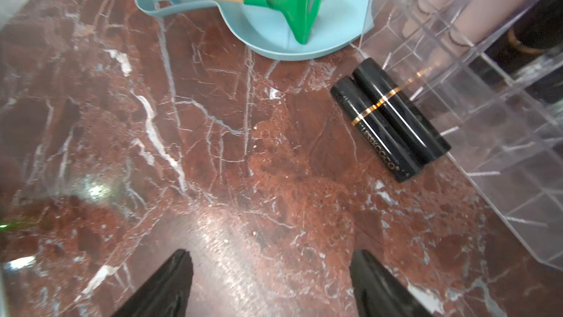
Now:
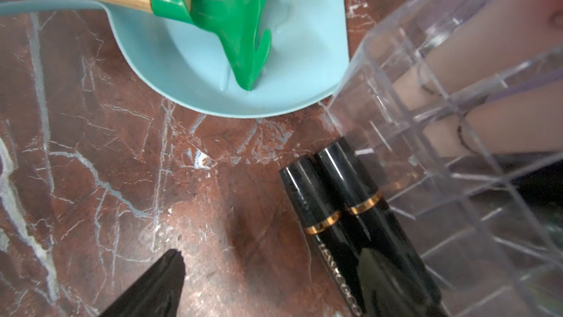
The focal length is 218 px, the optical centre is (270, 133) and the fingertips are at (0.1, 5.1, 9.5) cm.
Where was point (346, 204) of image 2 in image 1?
[377, 99]
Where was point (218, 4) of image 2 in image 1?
out of view
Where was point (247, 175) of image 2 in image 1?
[306, 99]
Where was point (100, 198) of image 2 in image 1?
[209, 125]
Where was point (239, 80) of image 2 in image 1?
[296, 37]
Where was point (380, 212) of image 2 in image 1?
[401, 98]
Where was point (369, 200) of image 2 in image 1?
[392, 90]
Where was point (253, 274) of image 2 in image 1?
[315, 161]
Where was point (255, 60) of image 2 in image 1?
[306, 22]
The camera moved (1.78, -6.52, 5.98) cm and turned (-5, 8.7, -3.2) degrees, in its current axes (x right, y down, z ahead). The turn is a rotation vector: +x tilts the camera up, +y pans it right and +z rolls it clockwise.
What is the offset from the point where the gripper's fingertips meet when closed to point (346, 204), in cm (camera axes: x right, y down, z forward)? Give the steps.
Match in image 1: (377, 99)
Lens distortion: small
With the camera's turn undone = (377, 99) rotated by (5, -8.7, 3.2) degrees = (342, 87)
Shift in y = 87 − 204 = -117 px
Pixels from centre = 87 − 133 = -46 px
Depth = (focal length × move down − pixels from centre × move ahead) ÷ shift = (218 × (-6.52) − (-46) × 5.98) ÷ (-117) = (-1421.36 − (-275.08)) ÷ (-117) = -1146.28 ÷ (-117) = 9.8 cm
Right of the camera ≈ 3.4 cm
Down from the camera ≈ 2.9 cm
From the fingertips = (right, down, depth) − fingertips = (3.4, 2.9, 9.8) − (0.1, 5.1, 9.5) = (3.3, -2.2, 0.3) cm
Between the fingers? no
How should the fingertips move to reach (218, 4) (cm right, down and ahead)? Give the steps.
Match in image 1: out of view, so can't triangulate
Estimated depth ≈ 12.6 cm
Right of the camera ≈ -3.0 cm
Down from the camera ≈ -7.0 cm
From the fingertips = (right, down, depth) − fingertips = (-3.0, -7.0, 12.6) − (0.1, 5.1, 9.5) = (-3.1, -12.1, 3.1) cm
Between the fingers? no
